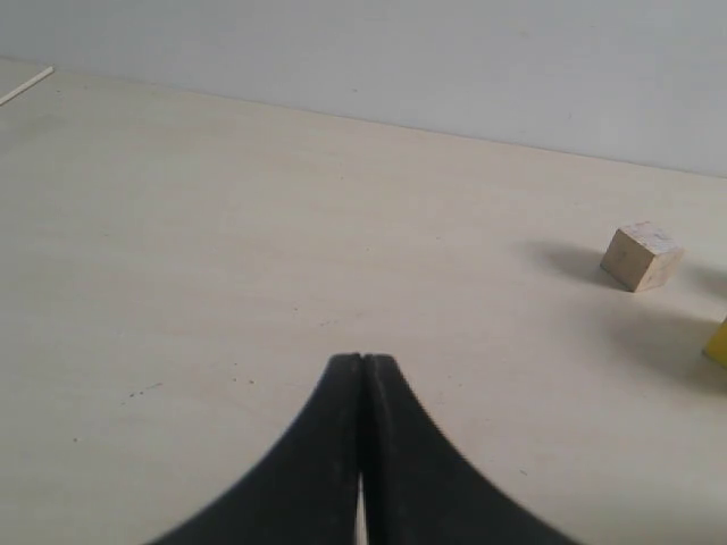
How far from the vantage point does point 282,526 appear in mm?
60

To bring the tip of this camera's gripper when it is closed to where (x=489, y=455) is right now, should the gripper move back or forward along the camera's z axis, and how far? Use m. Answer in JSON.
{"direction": "forward", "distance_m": 0.193}

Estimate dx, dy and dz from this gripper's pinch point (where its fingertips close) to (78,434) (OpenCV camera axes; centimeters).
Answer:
(-14.6, 6.4, 16.9)

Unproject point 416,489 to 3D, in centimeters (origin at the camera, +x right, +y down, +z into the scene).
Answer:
(0.7, 3.0, 7.0)

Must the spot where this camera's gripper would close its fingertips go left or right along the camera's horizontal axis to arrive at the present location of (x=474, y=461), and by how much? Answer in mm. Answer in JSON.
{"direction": "right", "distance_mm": 60}

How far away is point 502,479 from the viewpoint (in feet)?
0.99

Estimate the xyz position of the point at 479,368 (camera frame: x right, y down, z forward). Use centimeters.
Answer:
(7.7, 7.9, 36.5)

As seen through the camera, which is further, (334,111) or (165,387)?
(334,111)

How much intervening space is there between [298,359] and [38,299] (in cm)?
16.9

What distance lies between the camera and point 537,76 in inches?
24.21

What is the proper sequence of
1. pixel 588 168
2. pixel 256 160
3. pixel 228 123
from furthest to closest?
pixel 588 168 > pixel 228 123 > pixel 256 160

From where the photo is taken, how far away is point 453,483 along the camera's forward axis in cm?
7.2

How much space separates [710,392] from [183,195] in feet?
1.38

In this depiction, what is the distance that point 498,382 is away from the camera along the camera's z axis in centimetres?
35.8

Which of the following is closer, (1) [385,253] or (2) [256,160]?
(1) [385,253]

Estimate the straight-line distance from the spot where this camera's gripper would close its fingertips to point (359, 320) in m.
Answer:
0.27

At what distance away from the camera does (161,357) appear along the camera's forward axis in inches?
13.20

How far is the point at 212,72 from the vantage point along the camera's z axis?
0.63 metres

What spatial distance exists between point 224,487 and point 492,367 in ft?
0.60

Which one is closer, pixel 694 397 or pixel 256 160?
pixel 694 397

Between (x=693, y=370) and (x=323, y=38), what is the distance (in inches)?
18.24

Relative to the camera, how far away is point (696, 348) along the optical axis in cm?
41.5

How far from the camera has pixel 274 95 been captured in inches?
25.44

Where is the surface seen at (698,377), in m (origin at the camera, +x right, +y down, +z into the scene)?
(0.232, 0.090, 0.390)

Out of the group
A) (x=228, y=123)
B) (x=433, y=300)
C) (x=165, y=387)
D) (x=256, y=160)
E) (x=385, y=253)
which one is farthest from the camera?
(x=228, y=123)

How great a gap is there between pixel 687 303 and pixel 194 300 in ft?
1.27

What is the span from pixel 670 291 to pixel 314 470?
18.69 inches
